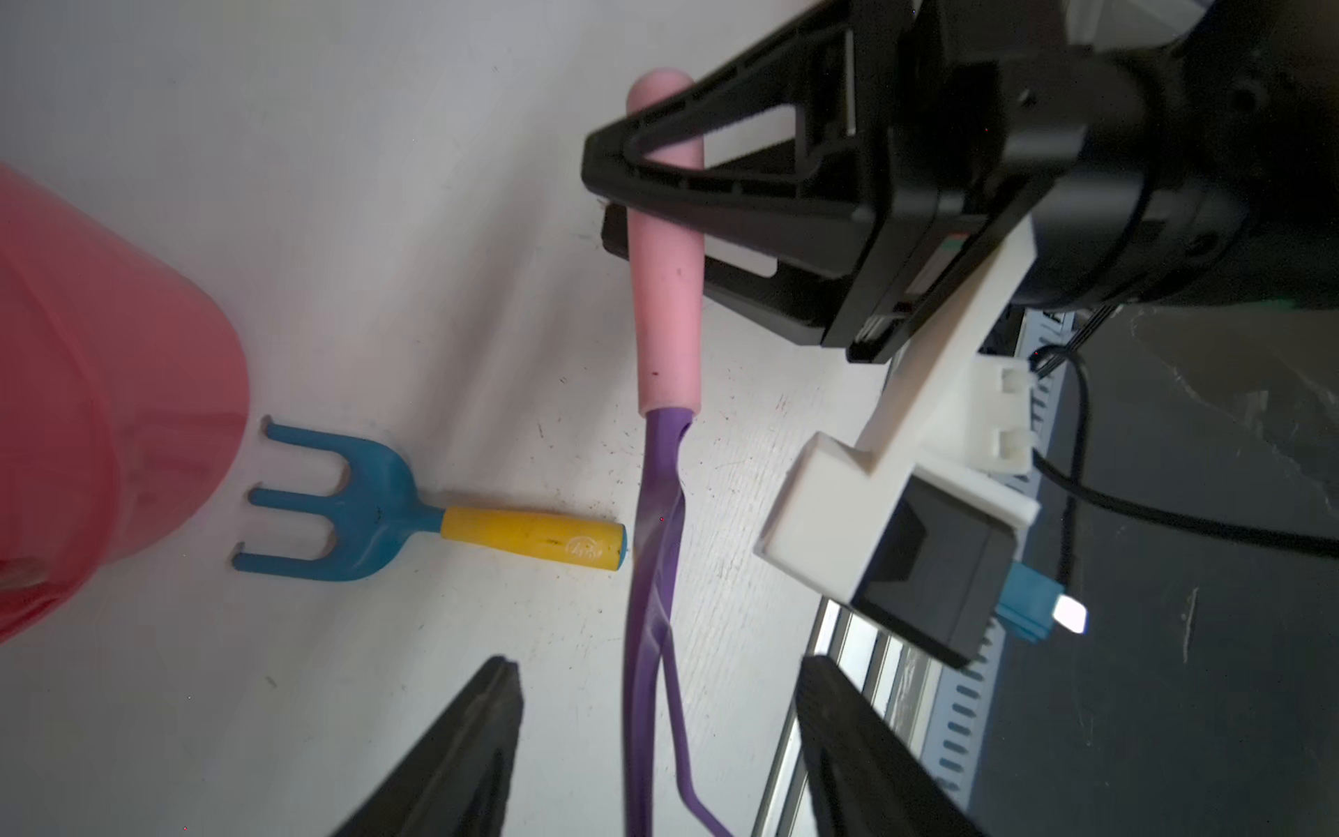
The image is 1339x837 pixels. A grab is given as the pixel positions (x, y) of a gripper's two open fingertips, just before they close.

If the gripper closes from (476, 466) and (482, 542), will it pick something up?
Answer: No

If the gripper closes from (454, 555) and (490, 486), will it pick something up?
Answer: Yes

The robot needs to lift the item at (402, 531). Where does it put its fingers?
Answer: [[426, 561], [456, 475]]

